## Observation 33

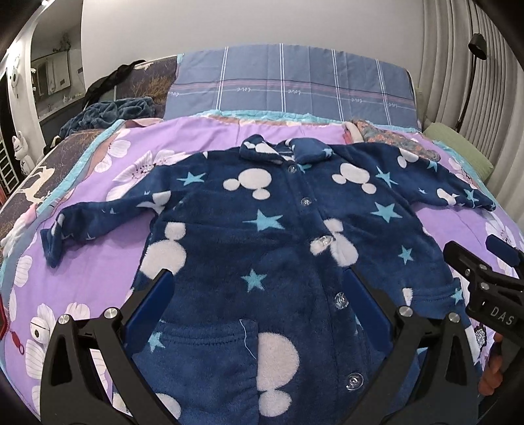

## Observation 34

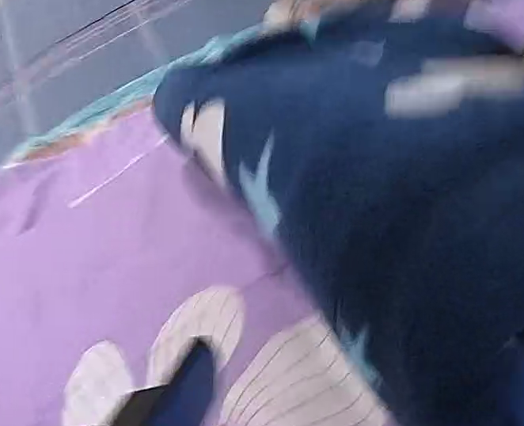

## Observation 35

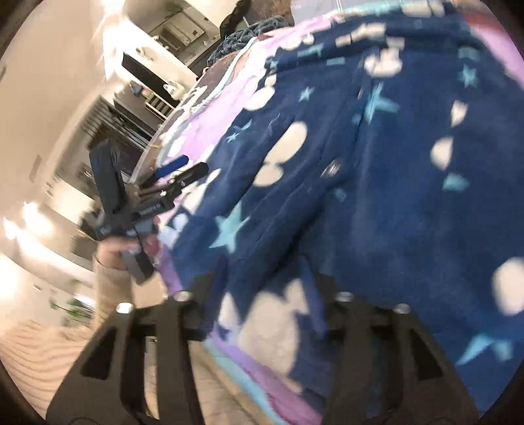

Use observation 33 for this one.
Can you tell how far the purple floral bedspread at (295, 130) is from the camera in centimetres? About 75.4 centimeters.
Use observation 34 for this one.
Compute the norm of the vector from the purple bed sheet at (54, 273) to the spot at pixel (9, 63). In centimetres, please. About 82.9 centimeters.
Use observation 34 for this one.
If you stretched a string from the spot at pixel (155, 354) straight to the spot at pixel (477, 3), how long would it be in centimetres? About 43.8 centimeters.
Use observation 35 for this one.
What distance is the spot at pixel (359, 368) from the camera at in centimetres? About 4.2 centimeters.
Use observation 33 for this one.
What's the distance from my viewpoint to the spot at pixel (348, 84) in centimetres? About 86.4 centimeters.
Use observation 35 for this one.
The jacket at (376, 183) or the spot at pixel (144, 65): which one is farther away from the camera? The spot at pixel (144, 65).
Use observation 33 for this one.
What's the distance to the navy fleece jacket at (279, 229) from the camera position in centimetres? About 26.9 centimeters.
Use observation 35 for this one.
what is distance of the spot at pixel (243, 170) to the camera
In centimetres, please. About 24.4 centimeters.
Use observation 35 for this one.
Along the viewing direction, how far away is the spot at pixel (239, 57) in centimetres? About 72.7 centimeters.
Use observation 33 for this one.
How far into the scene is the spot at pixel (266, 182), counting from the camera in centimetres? About 34.7 centimeters.
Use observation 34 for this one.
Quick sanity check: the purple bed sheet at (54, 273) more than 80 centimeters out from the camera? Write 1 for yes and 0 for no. 0
